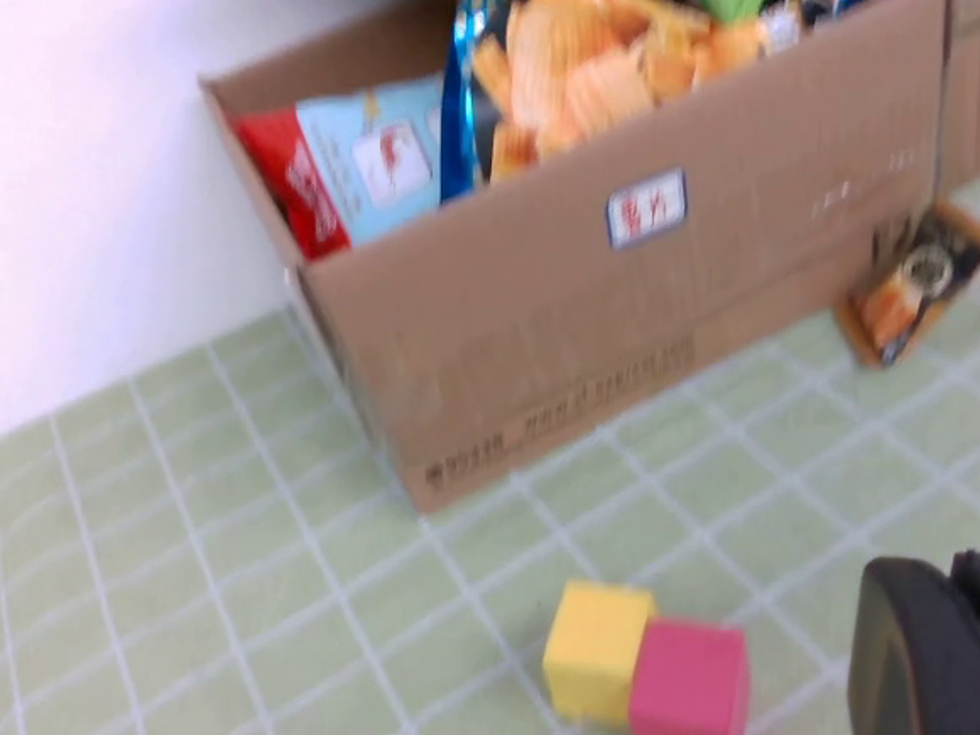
[INFO] nearest to cam (the pink cube|the packet at (x=884, y=318)): The pink cube.
[INFO] est. distance the pink cube at (x=693, y=673) to the packet at (x=884, y=318): 22 cm.
[INFO] length of the packet at (x=884, y=318): 8 cm.
